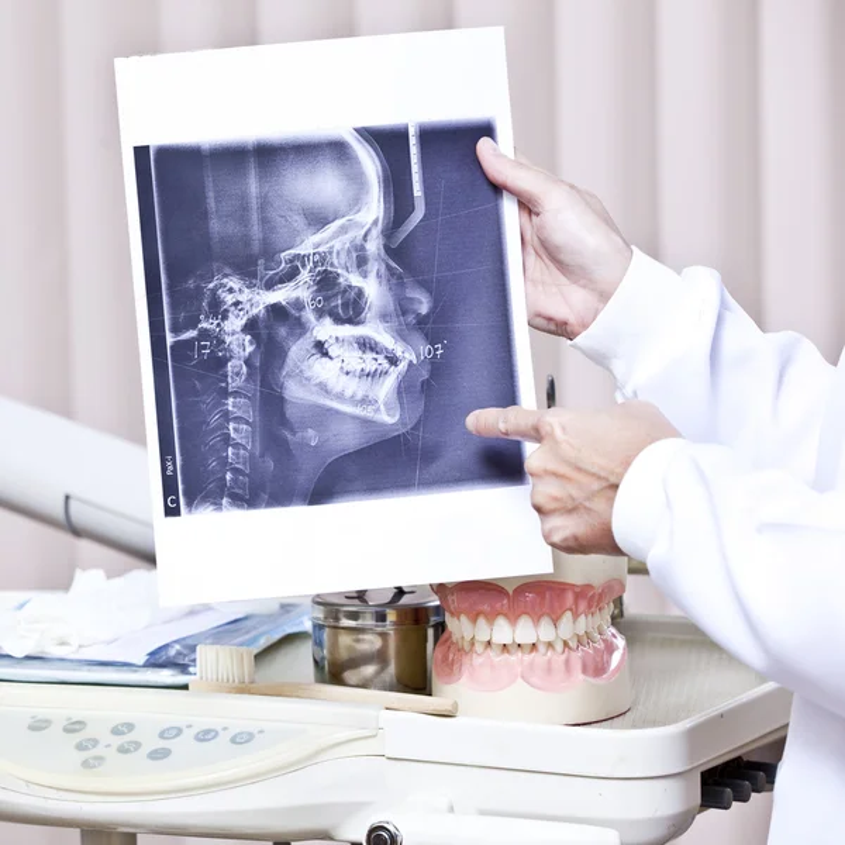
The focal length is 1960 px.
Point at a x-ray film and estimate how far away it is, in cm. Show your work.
Location: (328, 313)
Endpoints: (311, 42), (345, 587)
Apparent size = sqrt((345 - 311)^2 + (587 - 42)^2) = 546 px
True size ≈ 32.0 cm
Depth = focal length * true size / apparent size = 1960 * 32.0 / 546 = 114.9 cm
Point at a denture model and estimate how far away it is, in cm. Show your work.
Location: (535, 645)
Endpoints: (434, 661), (620, 634)
Apparent size = sqrt((620 - 434)^2 + (661 - 634)^2) = 188 px
True size ≈ 10.9 cm
Depth = focal length * true size / apparent size = 1960 * 10.9 / 188 = 113.6 cm
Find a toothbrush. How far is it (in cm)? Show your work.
Location: (242, 682)
Endpoints: (197, 668), (457, 713)
Apparent size = sqrt((457 - 197)^2 + (713 - 668)^2) = 264 px
True size ≈ 15.7 cm
Depth = focal length * true size / apparent size = 1960 * 15.7 / 264 = 116.6 cm
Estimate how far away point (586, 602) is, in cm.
114.7
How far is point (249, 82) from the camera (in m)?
1.153
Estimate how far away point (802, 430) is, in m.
1.208
